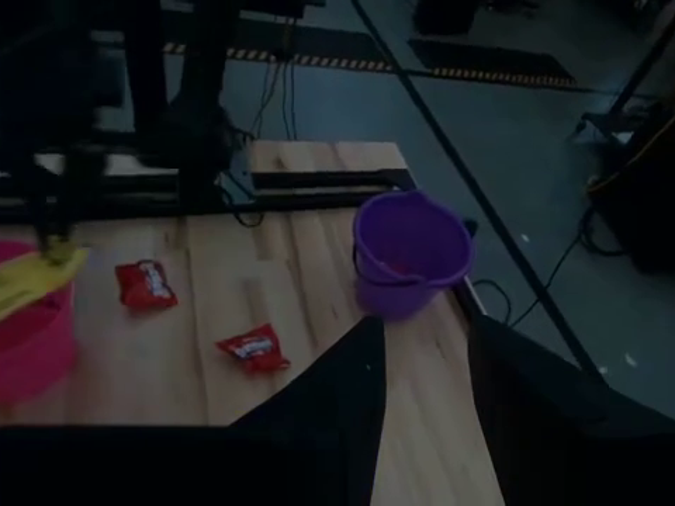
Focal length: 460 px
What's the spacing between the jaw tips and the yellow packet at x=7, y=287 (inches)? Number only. 12.7
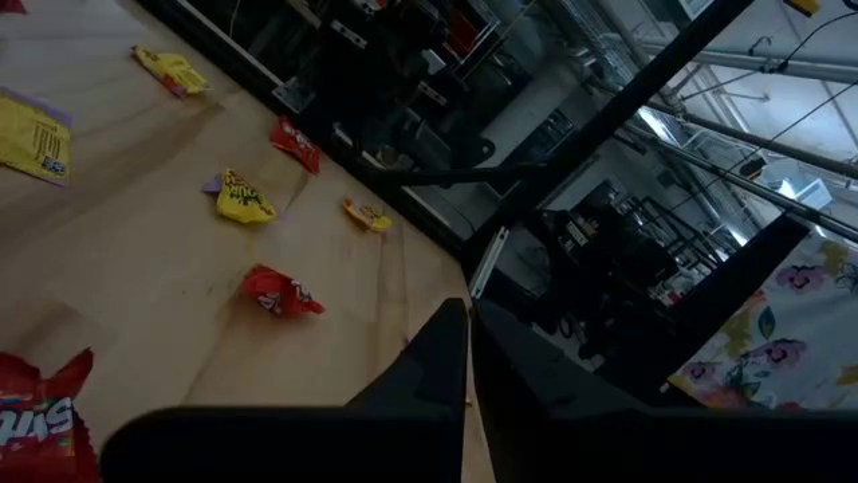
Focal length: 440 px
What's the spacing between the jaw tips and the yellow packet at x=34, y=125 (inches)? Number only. 14.1
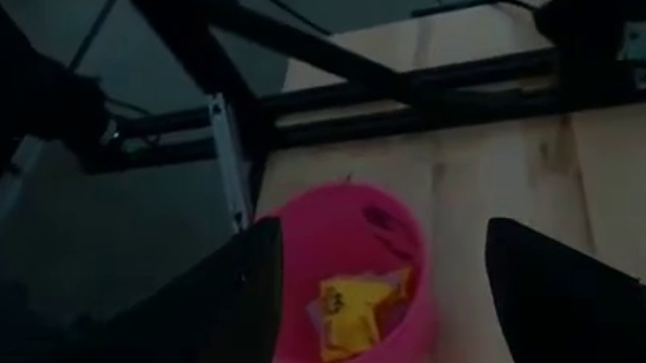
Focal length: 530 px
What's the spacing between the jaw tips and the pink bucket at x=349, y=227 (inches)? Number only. 13.7
